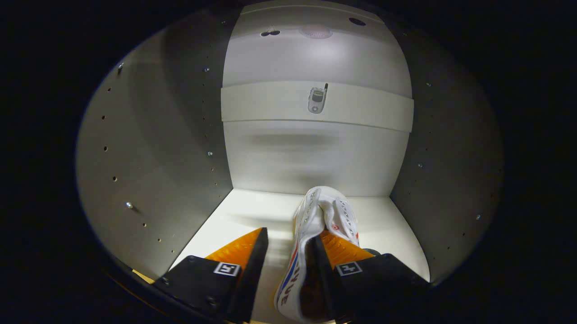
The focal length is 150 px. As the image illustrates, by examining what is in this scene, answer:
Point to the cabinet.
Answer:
(149,153)

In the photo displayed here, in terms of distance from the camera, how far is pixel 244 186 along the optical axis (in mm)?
294

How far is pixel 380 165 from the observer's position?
24.3cm

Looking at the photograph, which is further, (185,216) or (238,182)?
(238,182)

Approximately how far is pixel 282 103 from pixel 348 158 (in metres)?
0.153

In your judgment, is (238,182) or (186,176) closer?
(186,176)

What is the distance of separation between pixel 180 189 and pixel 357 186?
298 mm

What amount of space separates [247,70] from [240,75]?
1.6 centimetres

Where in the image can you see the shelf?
[252,211]

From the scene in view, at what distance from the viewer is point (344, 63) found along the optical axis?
0.554 ft

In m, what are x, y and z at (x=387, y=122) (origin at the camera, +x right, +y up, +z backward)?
(0.166, 0.091, -0.204)

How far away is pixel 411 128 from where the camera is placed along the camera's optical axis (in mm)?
198

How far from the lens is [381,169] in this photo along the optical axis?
0.808 ft

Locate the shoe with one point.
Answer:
(322, 216)

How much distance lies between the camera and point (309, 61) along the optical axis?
0.176 meters

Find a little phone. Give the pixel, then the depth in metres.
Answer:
(317,99), 0.206 metres

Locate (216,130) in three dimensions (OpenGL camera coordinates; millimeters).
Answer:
(-132, 76, -229)

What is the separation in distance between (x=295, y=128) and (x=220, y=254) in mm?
219

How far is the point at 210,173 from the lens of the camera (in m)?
0.225

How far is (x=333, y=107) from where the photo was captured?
20.9 cm
